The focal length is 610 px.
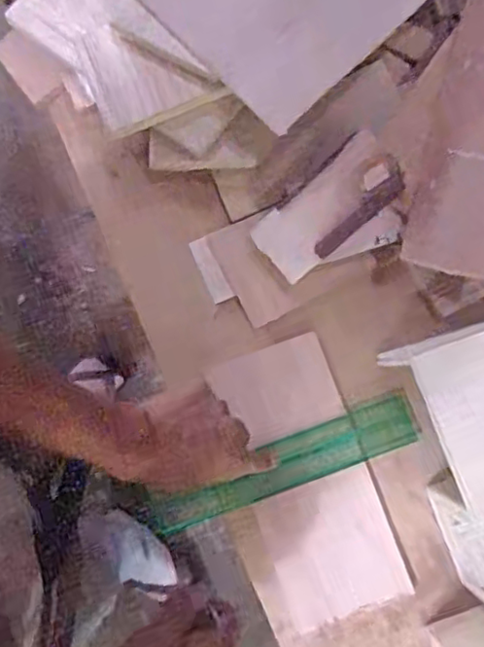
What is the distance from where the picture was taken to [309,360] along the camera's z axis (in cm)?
60.9

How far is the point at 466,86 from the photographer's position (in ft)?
1.933

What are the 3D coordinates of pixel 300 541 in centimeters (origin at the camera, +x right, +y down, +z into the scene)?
(5.2, 19.8, 59.6)

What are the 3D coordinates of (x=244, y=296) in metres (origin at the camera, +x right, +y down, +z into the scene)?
(0.001, -0.030, 0.608)

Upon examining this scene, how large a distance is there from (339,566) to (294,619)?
0.062 m

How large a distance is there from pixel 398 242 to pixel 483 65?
19.1 centimetres

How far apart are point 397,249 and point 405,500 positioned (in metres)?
0.235

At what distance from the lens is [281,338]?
60.8 centimetres

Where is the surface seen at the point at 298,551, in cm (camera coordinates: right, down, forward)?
(5.0, 20.7, 59.5)

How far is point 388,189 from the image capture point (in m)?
0.545

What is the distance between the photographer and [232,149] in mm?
585

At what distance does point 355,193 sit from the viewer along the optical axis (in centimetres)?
55.3

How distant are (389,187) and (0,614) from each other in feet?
1.421

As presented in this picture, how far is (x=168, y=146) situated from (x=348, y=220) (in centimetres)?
18.5

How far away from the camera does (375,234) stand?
58.1cm

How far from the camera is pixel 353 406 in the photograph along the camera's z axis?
1.979 ft

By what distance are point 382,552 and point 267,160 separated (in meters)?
0.384

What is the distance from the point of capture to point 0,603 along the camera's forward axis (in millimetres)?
329
